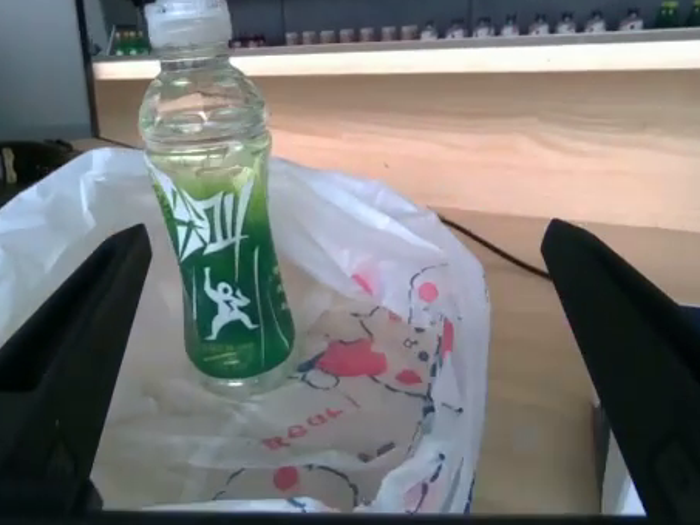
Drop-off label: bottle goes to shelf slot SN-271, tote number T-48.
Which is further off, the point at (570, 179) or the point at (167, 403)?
the point at (570, 179)
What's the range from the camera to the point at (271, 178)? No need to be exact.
about 13 inches
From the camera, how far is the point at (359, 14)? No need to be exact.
about 84 inches
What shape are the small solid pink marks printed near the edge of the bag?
Dots
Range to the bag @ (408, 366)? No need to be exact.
about 13 inches
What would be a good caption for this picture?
A drink bottle and a white plastic bag sit on a wooden surface between two black gripper fingers.
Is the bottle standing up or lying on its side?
Standing upright
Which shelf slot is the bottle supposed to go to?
The bottle should go to shelf slot SN-271.
